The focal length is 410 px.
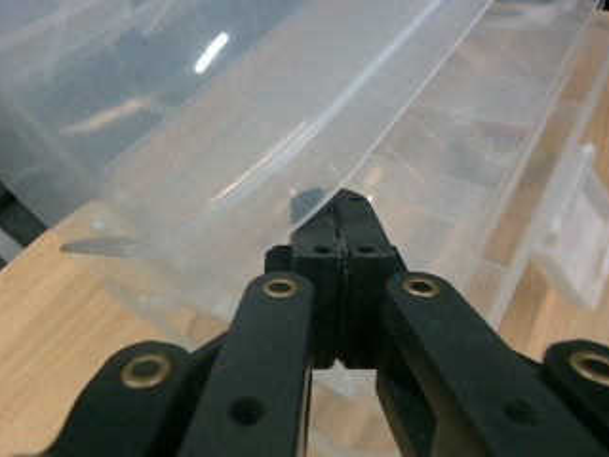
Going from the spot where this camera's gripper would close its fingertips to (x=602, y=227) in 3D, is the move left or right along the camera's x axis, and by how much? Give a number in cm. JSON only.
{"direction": "right", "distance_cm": 15.7}

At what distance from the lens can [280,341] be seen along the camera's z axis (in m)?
0.065

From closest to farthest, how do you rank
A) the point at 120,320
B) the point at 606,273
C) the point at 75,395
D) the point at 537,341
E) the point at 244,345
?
the point at 244,345, the point at 606,273, the point at 537,341, the point at 75,395, the point at 120,320

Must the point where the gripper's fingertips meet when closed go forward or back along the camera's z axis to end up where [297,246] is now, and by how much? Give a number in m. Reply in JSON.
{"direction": "back", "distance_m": 0.020}

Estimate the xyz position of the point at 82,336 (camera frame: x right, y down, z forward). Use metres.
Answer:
(-0.169, 0.082, 0.309)

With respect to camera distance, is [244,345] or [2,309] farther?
[2,309]

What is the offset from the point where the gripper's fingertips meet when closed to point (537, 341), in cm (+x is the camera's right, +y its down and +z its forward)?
(13.3, 6.6, 13.9)

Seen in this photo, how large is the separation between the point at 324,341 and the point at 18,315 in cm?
34.3

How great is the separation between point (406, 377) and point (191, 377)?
4.0 centimetres

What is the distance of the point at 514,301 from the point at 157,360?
0.264 m

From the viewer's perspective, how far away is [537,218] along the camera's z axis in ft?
0.631

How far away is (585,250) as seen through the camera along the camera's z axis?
22.3cm

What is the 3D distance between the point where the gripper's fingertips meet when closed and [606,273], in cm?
18.3

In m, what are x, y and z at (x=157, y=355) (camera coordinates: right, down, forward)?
(-0.022, 0.019, 0.062)

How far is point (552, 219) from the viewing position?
18.8cm

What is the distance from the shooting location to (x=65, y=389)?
0.283 m

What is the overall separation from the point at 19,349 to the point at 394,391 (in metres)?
0.337

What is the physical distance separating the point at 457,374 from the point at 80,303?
34.1cm

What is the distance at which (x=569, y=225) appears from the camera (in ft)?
0.712

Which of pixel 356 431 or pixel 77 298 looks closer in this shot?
pixel 356 431

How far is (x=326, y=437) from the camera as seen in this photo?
0.236 meters

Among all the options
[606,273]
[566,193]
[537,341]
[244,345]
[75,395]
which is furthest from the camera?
[75,395]

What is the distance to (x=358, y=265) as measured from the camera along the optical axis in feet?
0.285

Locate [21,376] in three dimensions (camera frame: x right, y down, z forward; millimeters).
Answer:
(-207, 108, 295)

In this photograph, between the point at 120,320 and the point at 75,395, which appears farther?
the point at 120,320

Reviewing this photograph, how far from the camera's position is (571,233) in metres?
0.218
